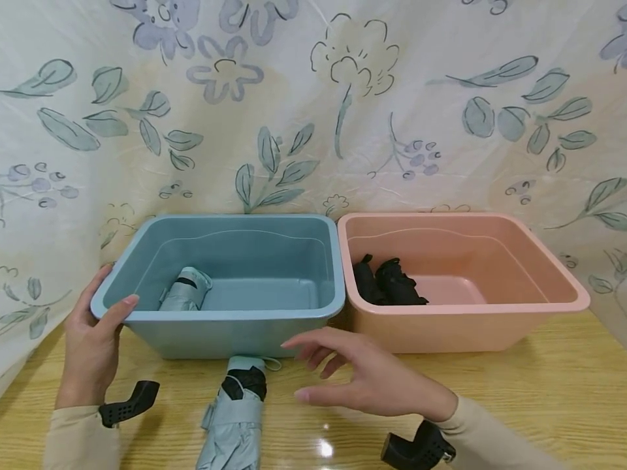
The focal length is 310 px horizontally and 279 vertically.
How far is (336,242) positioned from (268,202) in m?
0.149

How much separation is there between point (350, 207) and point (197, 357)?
38.3cm

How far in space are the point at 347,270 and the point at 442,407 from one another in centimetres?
20.9

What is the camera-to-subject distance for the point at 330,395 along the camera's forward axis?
292 millimetres

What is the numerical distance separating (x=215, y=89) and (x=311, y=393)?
410mm

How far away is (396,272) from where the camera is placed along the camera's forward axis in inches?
23.01

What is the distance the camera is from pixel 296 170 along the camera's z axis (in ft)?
1.595

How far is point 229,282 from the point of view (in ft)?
2.036

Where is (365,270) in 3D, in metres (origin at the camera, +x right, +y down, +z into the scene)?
(0.098, 0.075, 0.579)

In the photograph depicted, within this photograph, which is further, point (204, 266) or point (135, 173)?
point (204, 266)

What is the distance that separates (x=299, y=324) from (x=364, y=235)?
0.220m

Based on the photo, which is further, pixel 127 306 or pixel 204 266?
pixel 204 266

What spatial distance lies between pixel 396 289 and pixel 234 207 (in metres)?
0.337

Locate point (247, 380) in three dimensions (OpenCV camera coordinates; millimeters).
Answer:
(-95, 230, 436)

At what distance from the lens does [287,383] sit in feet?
1.542

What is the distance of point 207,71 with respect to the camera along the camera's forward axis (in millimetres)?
369

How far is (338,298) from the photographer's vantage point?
1.317ft

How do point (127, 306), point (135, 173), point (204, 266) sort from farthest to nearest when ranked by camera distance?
point (204, 266) > point (135, 173) > point (127, 306)

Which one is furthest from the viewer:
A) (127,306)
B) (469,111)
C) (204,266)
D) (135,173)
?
(204,266)

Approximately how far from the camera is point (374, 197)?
0.555 metres

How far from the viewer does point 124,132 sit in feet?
1.486

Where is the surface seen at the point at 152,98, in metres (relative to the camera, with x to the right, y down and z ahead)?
(-0.222, -0.208, 0.421)

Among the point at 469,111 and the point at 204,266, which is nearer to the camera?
the point at 469,111
